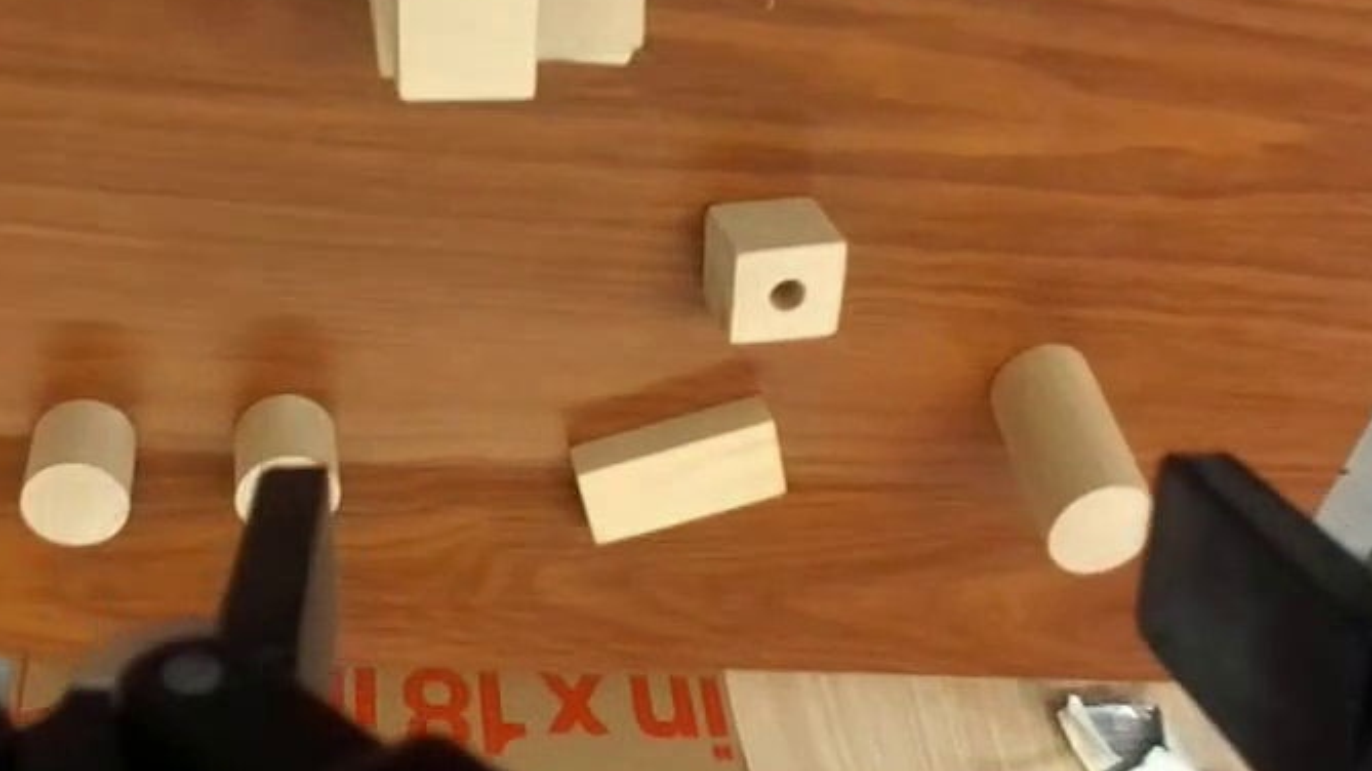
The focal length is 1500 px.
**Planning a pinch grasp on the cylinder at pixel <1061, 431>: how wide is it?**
I'd put it at 31 mm.

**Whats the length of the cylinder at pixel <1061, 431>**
About 68 mm.

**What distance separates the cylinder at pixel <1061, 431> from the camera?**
It's 440 mm away.

